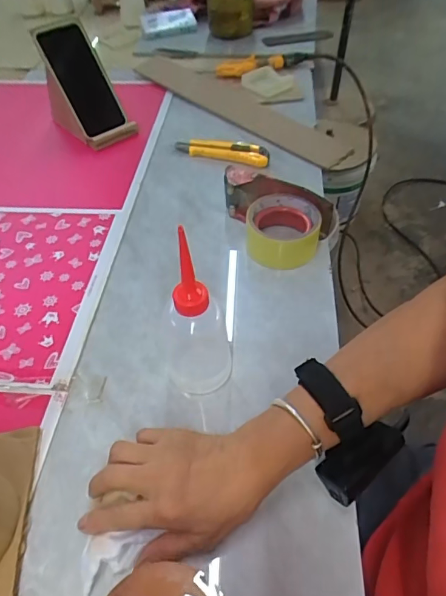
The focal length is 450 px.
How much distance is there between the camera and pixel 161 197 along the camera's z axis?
0.654 meters

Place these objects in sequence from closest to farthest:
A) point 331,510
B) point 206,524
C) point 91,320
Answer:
point 206,524
point 331,510
point 91,320

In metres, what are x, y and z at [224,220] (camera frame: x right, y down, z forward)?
(0.002, -0.108, 0.621)

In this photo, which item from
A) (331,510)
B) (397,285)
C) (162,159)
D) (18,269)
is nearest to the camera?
(331,510)

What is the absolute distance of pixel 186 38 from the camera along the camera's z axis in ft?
3.470

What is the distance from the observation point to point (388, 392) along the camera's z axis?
329mm

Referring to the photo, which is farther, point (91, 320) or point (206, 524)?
point (91, 320)

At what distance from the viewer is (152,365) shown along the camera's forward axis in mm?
458

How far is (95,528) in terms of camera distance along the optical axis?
341 millimetres

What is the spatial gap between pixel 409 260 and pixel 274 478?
1.500m

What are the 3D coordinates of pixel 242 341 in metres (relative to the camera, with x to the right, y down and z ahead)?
(0.020, 0.046, 0.471)

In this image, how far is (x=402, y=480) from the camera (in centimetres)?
42.9

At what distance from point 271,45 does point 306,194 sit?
632 mm

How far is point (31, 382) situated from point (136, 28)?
0.925m

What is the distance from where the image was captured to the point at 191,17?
1.015 m

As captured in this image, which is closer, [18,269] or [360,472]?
[360,472]

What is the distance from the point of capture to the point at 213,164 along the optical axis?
0.707 metres

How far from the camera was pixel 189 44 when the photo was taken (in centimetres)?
106.3

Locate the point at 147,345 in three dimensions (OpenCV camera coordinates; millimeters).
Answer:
(-81, 50, 475)

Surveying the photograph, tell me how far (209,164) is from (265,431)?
492 millimetres

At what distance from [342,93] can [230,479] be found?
2.543m

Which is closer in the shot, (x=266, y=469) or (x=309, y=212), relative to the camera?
(x=266, y=469)

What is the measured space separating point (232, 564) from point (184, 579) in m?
0.106
